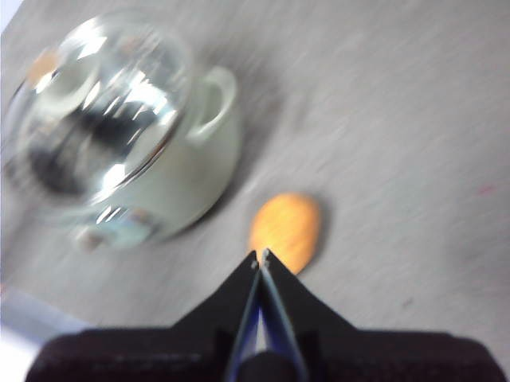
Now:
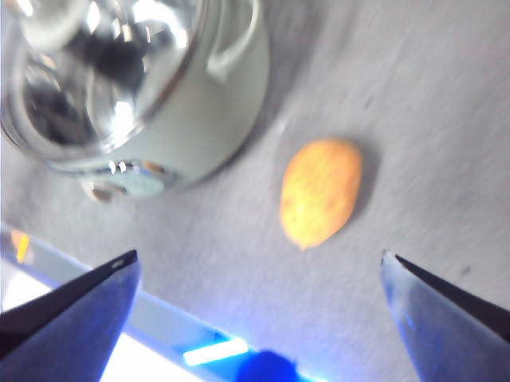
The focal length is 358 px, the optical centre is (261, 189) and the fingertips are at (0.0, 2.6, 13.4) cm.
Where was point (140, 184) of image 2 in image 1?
[129, 230]
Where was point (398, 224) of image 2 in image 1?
[350, 266]
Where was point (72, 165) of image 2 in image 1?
[67, 212]
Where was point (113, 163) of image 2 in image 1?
[107, 209]
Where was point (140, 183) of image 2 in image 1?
[129, 229]
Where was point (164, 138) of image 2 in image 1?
[152, 190]
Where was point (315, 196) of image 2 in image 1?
[279, 237]
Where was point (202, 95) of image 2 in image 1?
[185, 158]
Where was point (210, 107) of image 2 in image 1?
[190, 167]
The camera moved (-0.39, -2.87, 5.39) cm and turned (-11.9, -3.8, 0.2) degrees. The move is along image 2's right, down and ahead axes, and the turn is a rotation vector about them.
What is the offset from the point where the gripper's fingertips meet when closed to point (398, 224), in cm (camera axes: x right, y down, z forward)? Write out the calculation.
In image 1: (350, 266)
Lens distortion: small
With the camera's turn undone = (350, 266) rotated by (11.9, 3.8, -0.2) degrees = (374, 191)
Disparity in y = 191 - 224 = -33 px
Pixels from centre = 191 - 189 = 2 px
Depth = (focal length * move down - pixels from centre * move ahead) / disparity = (358 * (-2.87) - 2 * 5.39) / (-33) = (-1027.46 - 10.78) / (-33) = -1038.24 / (-33) = 31.5 cm
Right of the camera = (x - centre x) * depth / focal length = (398 - 261) * 31.5 / 358 = 12.1 cm
Down from the camera = (y - centre y) * depth / focal length = (224 - 189) * 31.5 / 358 = 3.1 cm
From the fingertips = (right, down, depth) - fingertips = (12.1, 3.1, 31.5) - (0.0, 2.6, 13.4) = (12.1, 0.5, 18.1) cm
Between the fingers? no
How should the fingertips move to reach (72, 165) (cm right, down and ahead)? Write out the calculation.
In image 1: (67, 212)
Lens distortion: small
With the camera's turn undone = (67, 212) rotated by (11.9, 3.8, -0.2) degrees = (95, 138)
Disparity in y = 138 - 165 = -27 px
Pixels from centre = 138 - 189 = -51 px
Depth = (focal length * move down - pixels from centre * move ahead) / disparity = (358 * (-2.87) - (-51) * 5.39) / (-27) = (-1027.46 - (-274.89)) / (-27) = -752.57 / (-27) = 27.9 cm
Right of the camera: about -14.5 cm
Down from the camera: about -1.9 cm
From the fingertips = (right, down, depth) - fingertips = (-14.5, -1.9, 27.9) - (0.0, 2.6, 13.4) = (-14.5, -4.5, 14.5) cm
Between the fingers? no
